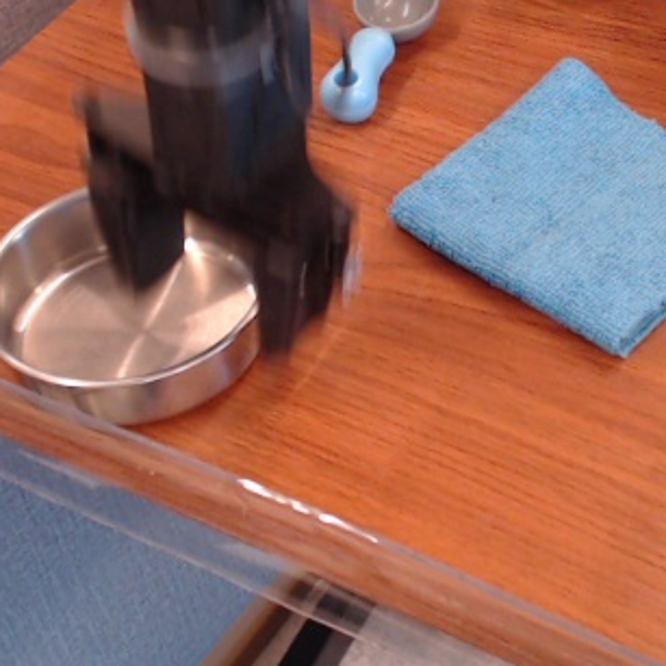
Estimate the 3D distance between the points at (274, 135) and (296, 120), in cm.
1.1
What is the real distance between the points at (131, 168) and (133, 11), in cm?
7.1
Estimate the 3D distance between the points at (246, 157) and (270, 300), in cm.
4.4
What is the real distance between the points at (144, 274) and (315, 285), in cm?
7.3
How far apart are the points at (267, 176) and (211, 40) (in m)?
0.05
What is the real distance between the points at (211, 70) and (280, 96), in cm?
4.0
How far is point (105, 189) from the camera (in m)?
0.41
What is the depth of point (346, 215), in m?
0.38
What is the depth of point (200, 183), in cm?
38.3
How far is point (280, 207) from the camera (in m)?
0.38
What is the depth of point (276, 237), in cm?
39.3
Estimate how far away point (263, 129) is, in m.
0.39
